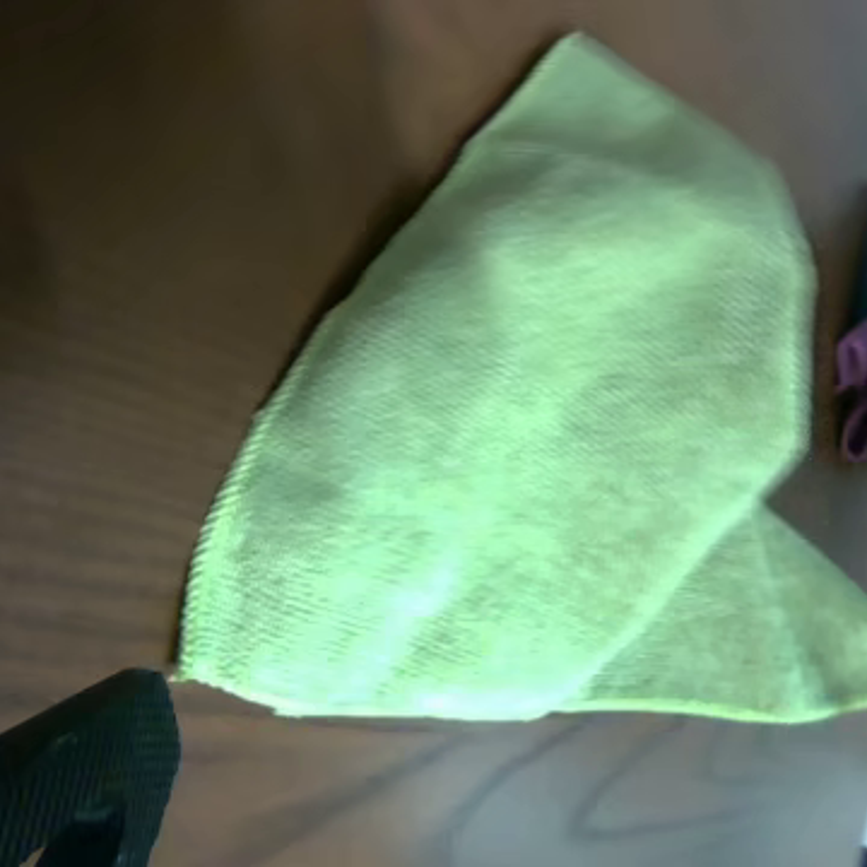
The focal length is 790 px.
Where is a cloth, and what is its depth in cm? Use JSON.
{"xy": [497, 552], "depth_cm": 21.8}
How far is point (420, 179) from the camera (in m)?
0.215
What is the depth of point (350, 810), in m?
0.237
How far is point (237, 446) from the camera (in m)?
0.184
